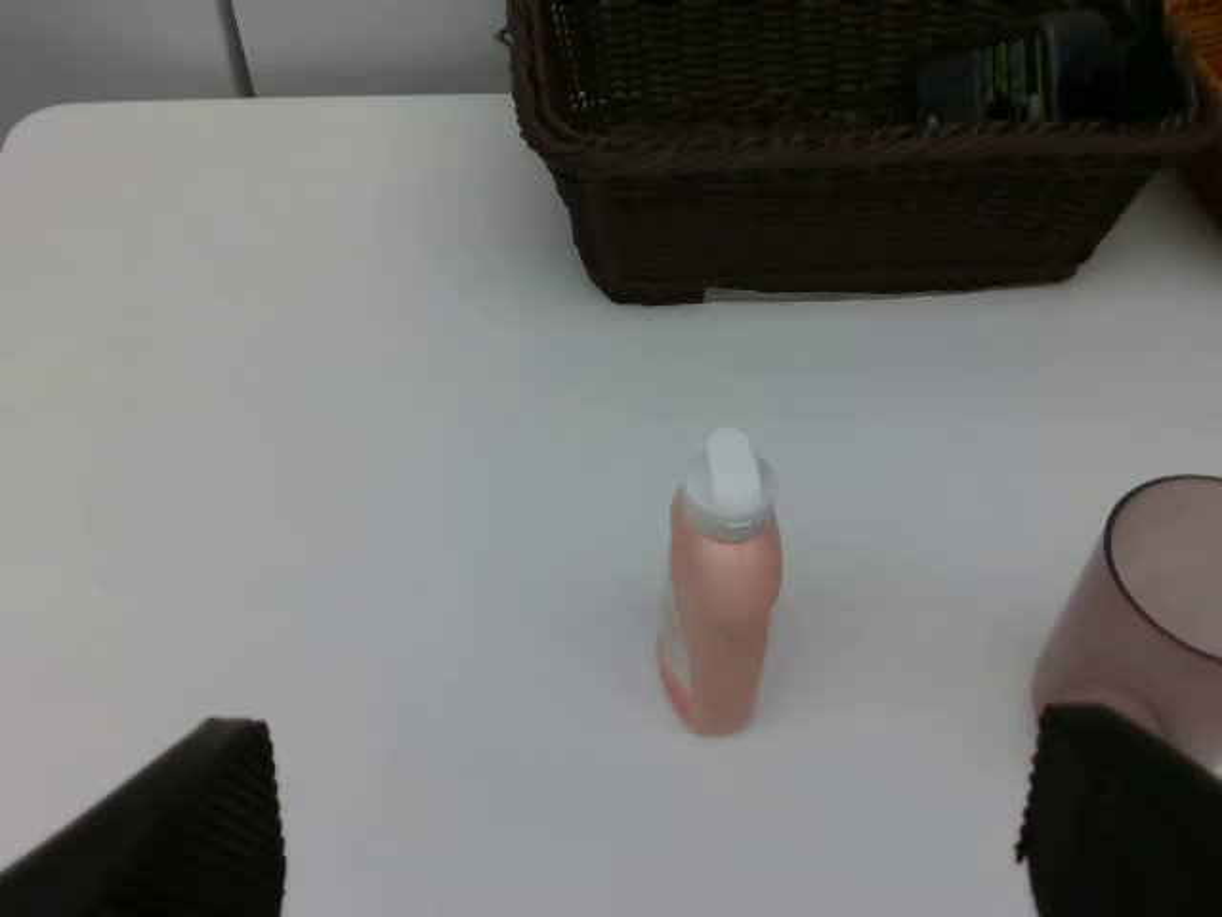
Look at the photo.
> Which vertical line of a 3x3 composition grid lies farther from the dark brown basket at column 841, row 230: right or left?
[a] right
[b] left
[b] left
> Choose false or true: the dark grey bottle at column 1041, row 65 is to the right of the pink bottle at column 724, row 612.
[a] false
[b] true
[b] true
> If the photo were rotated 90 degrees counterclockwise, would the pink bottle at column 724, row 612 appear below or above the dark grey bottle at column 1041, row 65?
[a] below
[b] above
[a] below
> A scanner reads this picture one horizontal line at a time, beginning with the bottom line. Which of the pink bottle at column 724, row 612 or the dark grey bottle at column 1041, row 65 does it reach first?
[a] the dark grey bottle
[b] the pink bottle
[b] the pink bottle
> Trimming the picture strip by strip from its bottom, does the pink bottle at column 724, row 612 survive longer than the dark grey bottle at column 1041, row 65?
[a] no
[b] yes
[a] no
